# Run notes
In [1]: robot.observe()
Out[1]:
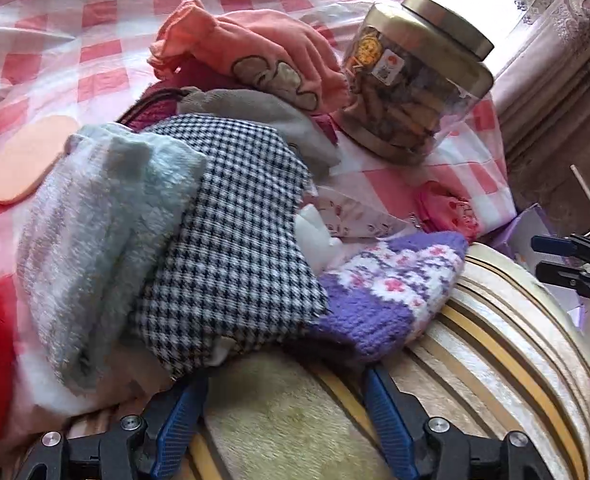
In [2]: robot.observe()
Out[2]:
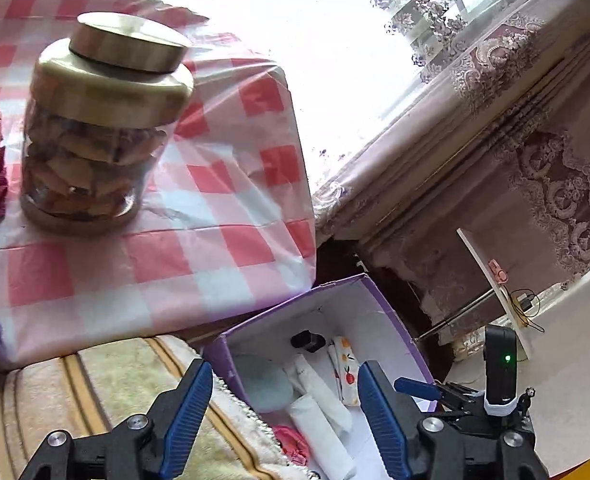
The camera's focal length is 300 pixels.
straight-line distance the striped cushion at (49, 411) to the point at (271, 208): 34 cm.
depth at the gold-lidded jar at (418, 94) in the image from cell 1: 23 cm.
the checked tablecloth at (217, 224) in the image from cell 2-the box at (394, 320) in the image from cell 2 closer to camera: The checked tablecloth.
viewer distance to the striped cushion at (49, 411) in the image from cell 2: 9 cm.
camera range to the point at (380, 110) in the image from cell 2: 117 cm.
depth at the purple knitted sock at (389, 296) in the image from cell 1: 12 cm.
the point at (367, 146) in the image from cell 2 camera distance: 114 cm.
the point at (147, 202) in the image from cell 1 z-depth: 8 cm.
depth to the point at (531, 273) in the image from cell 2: 132 cm.
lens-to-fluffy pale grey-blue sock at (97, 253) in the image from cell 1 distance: 7 cm.
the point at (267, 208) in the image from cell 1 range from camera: 11 cm.
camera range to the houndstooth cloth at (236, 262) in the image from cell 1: 10 cm.
